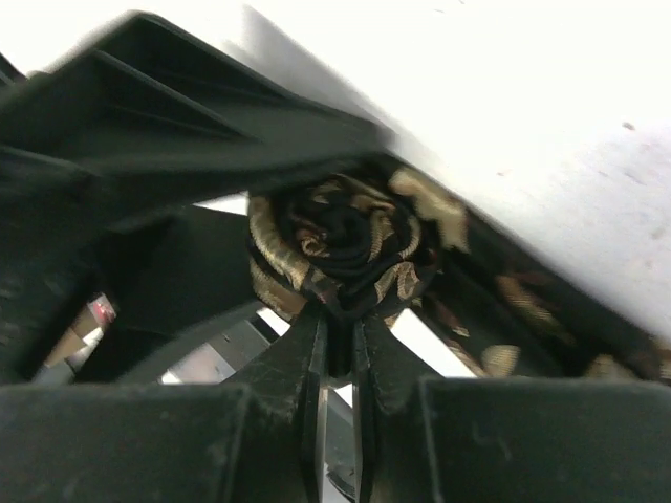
State how much farther from the camera the surface at (170, 34) is than the surface at (596, 189). (in cm) Answer in a sentence. -> I'd say 2.9 centimetres.
State how much farther from the camera the surface at (610, 352) is than the surface at (654, 128). (in cm) Answer in a sentence. -> I'd say 3.5 centimetres.
State how much farther from the camera the surface at (505, 102) is than the surface at (116, 436). (in cm) Answer in a sentence. -> I'd say 7.8 centimetres.
